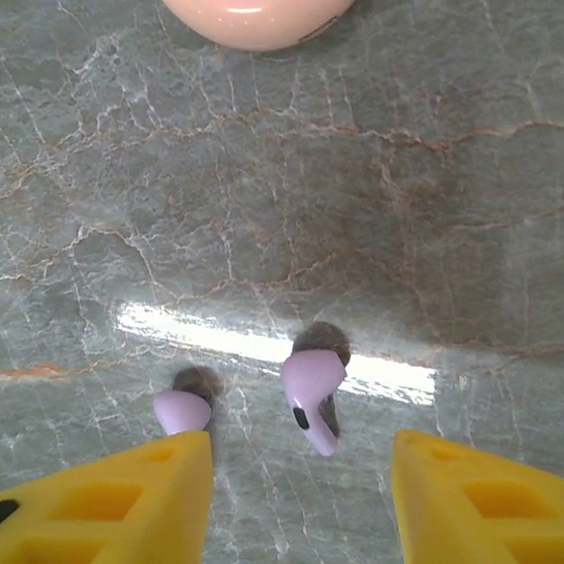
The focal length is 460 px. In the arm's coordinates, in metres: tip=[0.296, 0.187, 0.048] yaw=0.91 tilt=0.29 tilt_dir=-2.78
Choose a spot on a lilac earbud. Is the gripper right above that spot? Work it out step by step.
Lilac earbud: pixel (314, 375)
Spot straight below the gripper: (324, 392)
Error right in the image ≈ -0.002 m
Error up in the image ≈ 0.003 m
Image right, in the arm's axes = (cos(yaw), sin(yaw)) = (cos(0.91), sin(0.91)) = (0.614, 0.790)
Image up, in the arm's axes = (-sin(yaw), cos(yaw)) = (-0.790, 0.614)
Move = error right × image right + error up × image up = -0.002 × (0.614, 0.790) + 0.003 × (-0.790, 0.614) = (-0.004, 0.000) m
New position = tip + move = (0.296, 0.187) + (-0.004, 0.000) = (0.292, 0.187) m
Length of the move = √((-0.004)² + 0.000²) = 0.004 m
Lined up (within 0.02 m)? 0.004 < 0.02, so yes
